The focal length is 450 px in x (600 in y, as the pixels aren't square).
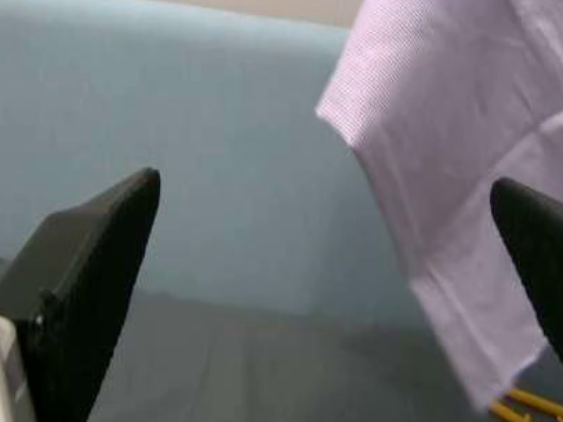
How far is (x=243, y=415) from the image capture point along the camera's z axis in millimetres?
518

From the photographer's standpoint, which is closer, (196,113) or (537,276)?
(537,276)

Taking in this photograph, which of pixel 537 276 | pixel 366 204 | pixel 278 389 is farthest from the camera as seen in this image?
pixel 366 204

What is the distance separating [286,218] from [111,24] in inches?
14.41

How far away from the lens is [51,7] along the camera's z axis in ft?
2.324

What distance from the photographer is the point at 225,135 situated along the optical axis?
2.386ft

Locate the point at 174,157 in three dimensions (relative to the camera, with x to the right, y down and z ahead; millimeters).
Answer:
(-175, -66, 735)

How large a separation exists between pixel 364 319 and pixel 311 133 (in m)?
0.255

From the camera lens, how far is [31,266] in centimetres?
9.1

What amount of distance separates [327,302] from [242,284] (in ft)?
0.485

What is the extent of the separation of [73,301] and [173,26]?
67.9 centimetres

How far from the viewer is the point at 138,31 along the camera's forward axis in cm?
70.7

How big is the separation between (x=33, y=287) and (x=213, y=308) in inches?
24.95

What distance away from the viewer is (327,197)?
29.07 inches

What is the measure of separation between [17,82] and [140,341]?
0.390 meters

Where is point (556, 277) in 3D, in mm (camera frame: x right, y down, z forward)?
(65, 12, 104)

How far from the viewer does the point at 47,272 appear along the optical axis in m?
0.089

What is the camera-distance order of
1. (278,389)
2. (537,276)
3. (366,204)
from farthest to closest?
(366,204), (278,389), (537,276)

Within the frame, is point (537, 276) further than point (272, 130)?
No

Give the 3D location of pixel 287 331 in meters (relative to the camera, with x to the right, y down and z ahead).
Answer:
(0.010, 0.137, 0.679)

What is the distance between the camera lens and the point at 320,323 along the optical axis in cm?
71.7

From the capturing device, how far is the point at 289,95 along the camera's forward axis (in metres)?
0.714

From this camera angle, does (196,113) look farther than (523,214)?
Yes
